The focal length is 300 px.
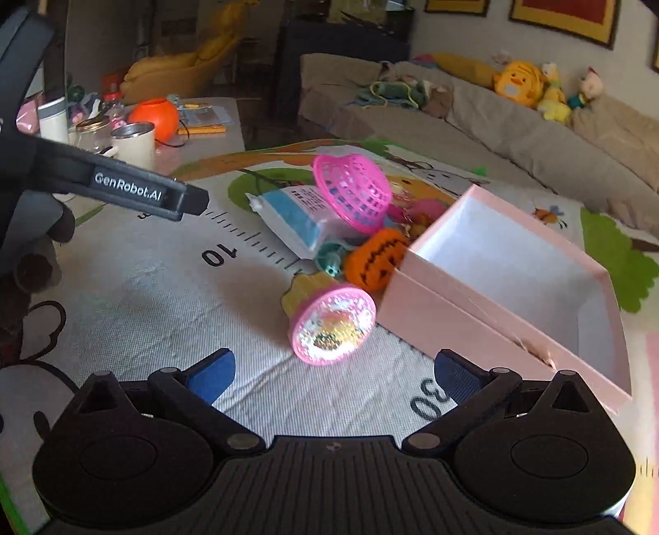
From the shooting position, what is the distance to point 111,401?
2.56 inches

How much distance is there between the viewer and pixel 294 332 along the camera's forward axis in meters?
0.17

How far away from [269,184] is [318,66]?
191.4 cm

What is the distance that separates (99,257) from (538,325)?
17.08 inches

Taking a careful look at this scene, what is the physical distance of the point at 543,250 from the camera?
29.5 cm

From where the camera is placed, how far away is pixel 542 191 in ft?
1.92

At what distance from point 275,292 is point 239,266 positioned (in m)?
0.04

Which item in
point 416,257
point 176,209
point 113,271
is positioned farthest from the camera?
point 113,271

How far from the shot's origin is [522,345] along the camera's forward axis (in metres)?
0.16

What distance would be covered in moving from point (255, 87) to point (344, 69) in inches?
75.95

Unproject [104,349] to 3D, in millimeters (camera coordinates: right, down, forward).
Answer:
(-157, 50, 163)

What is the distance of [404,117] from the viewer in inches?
49.12

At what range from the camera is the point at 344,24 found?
1795mm

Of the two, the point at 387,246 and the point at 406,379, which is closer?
the point at 406,379

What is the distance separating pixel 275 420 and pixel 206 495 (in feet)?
0.43

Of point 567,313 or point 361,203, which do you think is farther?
point 567,313

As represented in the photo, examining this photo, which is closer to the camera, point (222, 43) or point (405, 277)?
point (405, 277)

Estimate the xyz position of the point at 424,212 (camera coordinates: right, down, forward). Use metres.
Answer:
(0.102, -0.072, 0.329)

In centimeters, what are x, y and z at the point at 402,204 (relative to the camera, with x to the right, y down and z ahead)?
(7.9, -8.3, 33.9)

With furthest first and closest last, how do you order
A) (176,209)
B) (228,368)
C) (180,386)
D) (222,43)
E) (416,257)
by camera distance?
1. (222,43)
2. (416,257)
3. (176,209)
4. (228,368)
5. (180,386)

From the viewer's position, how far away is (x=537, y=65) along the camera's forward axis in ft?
3.42

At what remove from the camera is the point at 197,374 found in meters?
0.10

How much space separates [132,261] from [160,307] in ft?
0.21
